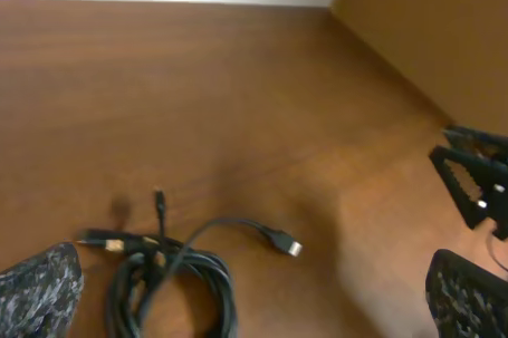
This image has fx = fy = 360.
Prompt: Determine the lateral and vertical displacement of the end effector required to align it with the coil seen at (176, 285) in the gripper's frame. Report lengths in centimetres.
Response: left 7.9 centimetres, down 20.2 centimetres

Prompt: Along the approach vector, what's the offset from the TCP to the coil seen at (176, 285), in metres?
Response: 0.174 metres

